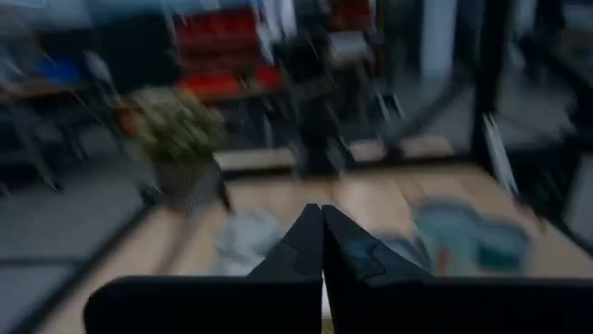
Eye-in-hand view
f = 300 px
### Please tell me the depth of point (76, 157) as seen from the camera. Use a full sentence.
Seen from the camera, point (76, 157) lies at a depth of 3.77 metres.

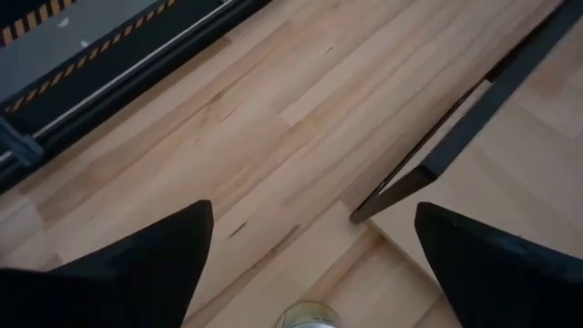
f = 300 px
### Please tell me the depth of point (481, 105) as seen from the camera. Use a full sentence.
Seen from the camera, point (481, 105) lies at a depth of 0.15 metres.

